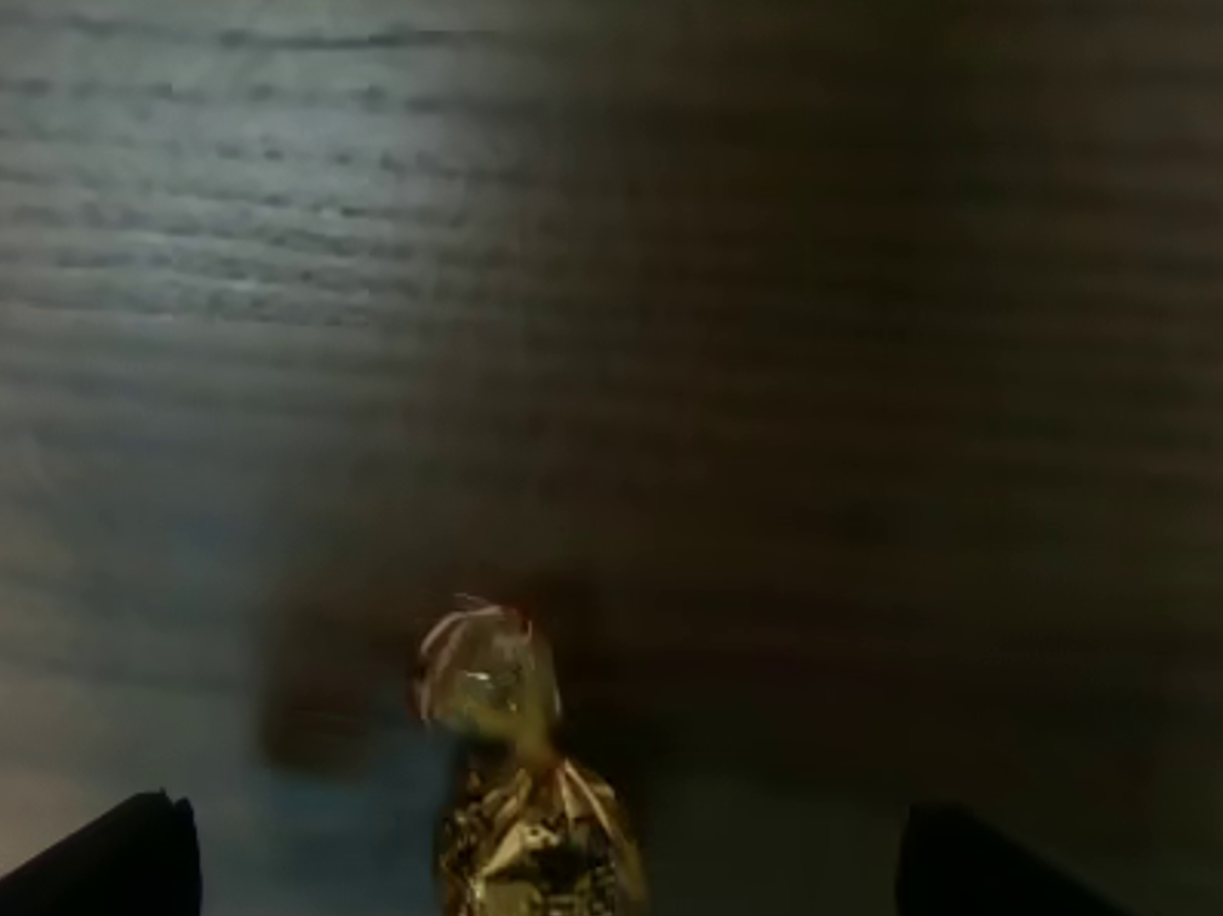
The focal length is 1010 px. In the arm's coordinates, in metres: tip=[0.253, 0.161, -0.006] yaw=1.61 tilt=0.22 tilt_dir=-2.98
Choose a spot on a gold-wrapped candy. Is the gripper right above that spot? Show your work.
Gold-wrapped candy: at (526, 834)
Where the gripper would land: (564, 784)
Gap right in the picture ≈ -0.003 m
Gap up in the picture ≈ -0.006 m
Picture right, in the arm's axes = (cos(yaw), sin(yaw)) = (cos(1.61), sin(1.61)) = (-0.039, 0.999)
Picture up, in the arm's axes = (-sin(yaw), cos(yaw)) = (-0.999, -0.039)
Move = gap right × picture right + gap up × picture up = -0.003 × (-0.039, 0.999) + (-0.006) × (-0.999, -0.039) = (0.006, -0.003) m
Goal = tip + move = (0.253, 0.161) + (0.006, -0.003) = (0.259, 0.158) m
Length of the move = √(0.006² + (-0.003)²) = 0.007 m
Lined up (within 0.02 m)? 0.007 < 0.02, so yes
